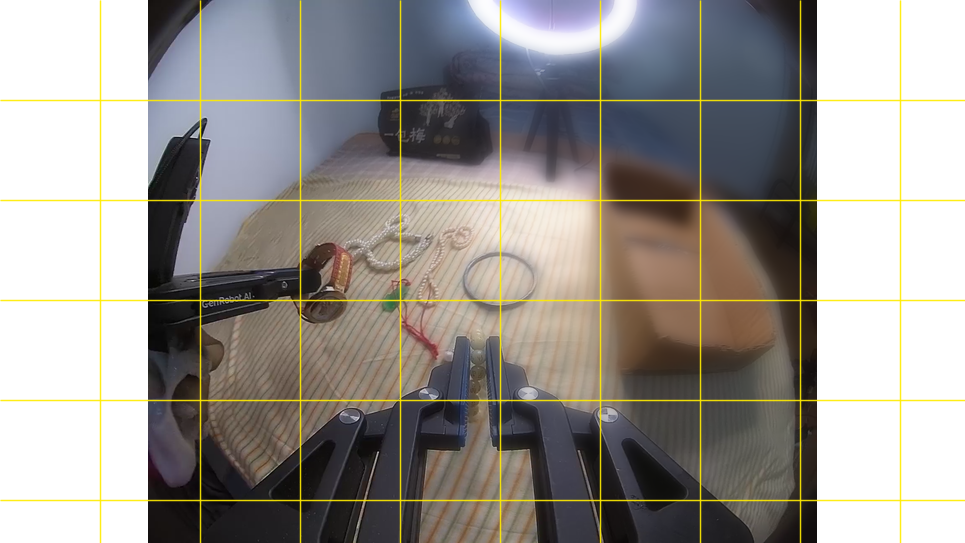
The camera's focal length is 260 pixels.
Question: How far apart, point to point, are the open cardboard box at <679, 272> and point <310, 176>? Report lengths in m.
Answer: 0.666 meters

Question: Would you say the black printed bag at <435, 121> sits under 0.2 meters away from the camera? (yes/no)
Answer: no

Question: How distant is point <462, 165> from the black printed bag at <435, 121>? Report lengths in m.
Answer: 0.101 meters

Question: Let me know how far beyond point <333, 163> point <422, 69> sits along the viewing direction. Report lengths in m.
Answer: 0.260 meters

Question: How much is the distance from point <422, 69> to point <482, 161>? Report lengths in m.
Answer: 0.742 meters

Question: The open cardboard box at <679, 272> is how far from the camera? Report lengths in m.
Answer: 0.233 meters

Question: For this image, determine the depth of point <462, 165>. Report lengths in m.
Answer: 0.430 meters

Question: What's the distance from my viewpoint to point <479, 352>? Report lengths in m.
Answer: 0.128 meters

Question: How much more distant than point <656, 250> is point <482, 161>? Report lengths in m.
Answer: 0.183 meters

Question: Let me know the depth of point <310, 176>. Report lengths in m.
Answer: 0.439 meters

